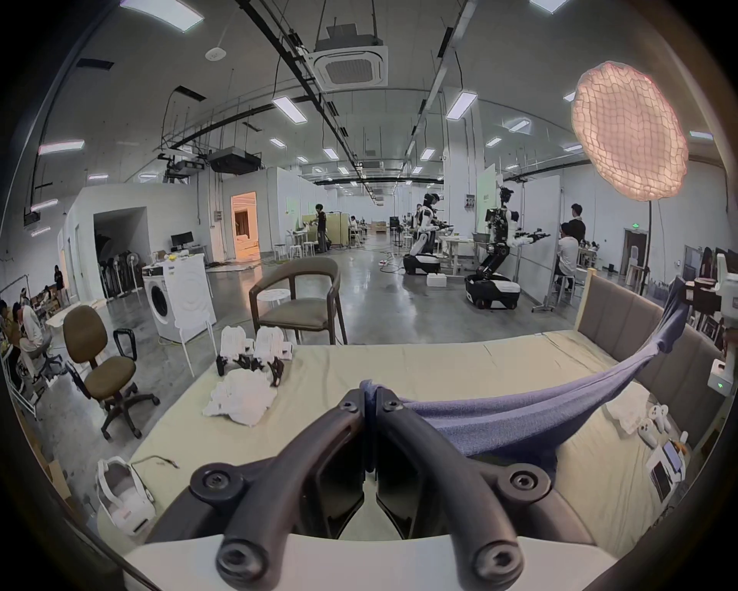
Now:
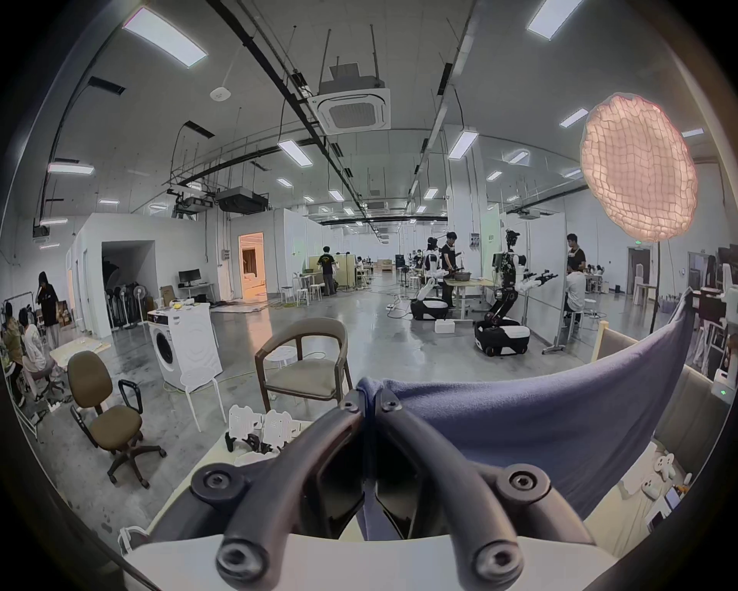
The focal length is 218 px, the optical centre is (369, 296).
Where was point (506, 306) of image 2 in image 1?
[497, 261]
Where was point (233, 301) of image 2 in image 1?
[226, 262]
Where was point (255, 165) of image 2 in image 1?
[248, 125]
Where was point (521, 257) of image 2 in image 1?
[514, 213]
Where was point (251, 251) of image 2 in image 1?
[244, 212]
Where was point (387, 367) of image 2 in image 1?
[379, 315]
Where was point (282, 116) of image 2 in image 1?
[277, 74]
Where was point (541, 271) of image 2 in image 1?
[533, 230]
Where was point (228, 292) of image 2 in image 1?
[221, 253]
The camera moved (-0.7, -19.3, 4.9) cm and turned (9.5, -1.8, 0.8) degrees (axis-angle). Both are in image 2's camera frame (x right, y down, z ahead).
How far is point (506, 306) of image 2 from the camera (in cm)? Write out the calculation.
Same point in image 1: (497, 261)
Lens distortion: too large to triangulate
Estimated depth ≈ 235.2 cm
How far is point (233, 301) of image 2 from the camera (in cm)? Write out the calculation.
Same point in image 1: (226, 262)
Lens distortion: too large to triangulate
Estimated depth ≈ 623.4 cm
